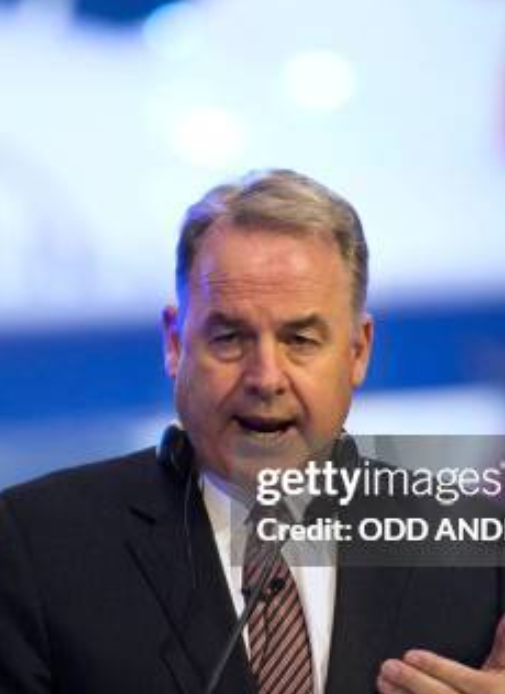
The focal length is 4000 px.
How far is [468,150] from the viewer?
7.11 m

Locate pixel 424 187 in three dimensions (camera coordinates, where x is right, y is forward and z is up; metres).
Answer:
(0.30, 7.06, 0.28)

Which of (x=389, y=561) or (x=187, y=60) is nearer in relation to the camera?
(x=389, y=561)

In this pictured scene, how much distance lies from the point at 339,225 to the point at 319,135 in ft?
3.98

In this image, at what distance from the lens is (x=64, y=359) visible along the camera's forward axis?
6966 mm

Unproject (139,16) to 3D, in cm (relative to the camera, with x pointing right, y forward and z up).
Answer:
(-20, 713, 59)

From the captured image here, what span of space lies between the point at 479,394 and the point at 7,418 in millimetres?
829

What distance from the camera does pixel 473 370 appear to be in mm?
7041

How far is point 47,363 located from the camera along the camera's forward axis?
696 cm

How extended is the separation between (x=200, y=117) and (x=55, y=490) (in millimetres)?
1398

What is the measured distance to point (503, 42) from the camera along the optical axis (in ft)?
23.7

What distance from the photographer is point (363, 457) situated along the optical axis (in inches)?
209

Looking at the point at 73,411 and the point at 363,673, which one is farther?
the point at 73,411

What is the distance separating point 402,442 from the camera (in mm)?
5638

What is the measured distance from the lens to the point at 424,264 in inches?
277

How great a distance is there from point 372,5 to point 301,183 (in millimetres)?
1365

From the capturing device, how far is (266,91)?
7.08m

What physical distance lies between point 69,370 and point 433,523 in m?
1.41

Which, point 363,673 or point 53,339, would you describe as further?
point 53,339

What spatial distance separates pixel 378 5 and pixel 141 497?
5.49 feet

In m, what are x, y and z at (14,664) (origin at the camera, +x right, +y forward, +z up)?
(-0.32, 5.31, -0.42)
